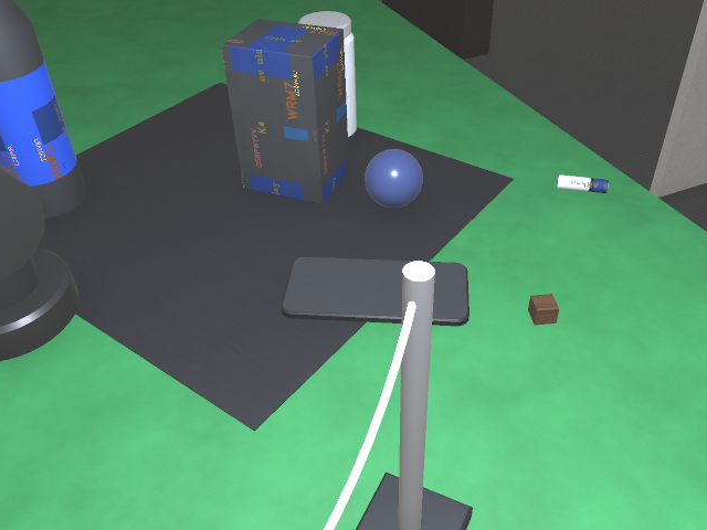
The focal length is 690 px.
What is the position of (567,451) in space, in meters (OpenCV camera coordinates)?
(0.148, 0.129, 0.480)

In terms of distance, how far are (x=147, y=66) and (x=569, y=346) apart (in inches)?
29.62

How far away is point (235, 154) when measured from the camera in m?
0.808

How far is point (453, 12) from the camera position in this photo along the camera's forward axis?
8.541 ft

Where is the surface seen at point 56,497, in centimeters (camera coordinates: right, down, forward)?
(-20.0, 15.6, 46.3)

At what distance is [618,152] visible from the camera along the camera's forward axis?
2.084 metres

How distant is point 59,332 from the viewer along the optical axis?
1.898 ft

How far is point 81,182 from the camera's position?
73.6cm

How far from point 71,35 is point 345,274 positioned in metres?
0.777

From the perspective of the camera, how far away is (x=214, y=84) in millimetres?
960

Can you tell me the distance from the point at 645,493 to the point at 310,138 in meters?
0.421

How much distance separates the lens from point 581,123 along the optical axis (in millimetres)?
2234

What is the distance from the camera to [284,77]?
64.3 centimetres

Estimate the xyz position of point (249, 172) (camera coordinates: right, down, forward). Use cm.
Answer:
(-11.1, -9.8, 73.3)

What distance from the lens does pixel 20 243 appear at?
0.526 meters

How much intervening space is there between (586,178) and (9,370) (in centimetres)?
57.1
